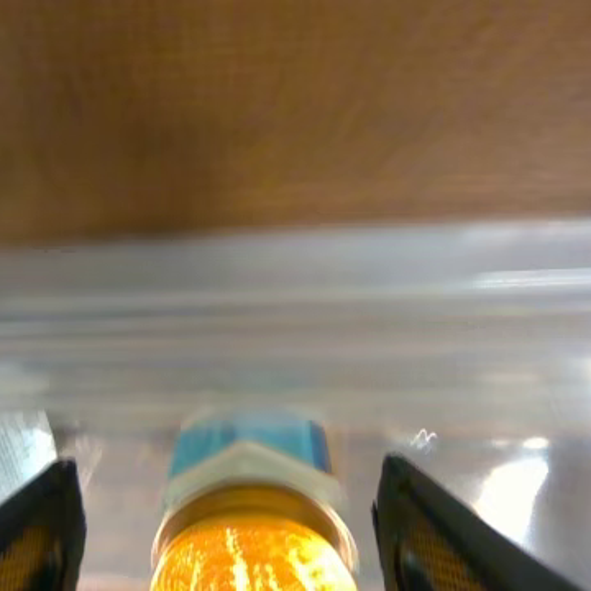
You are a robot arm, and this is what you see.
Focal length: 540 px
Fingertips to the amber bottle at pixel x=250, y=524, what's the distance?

0.4 inches

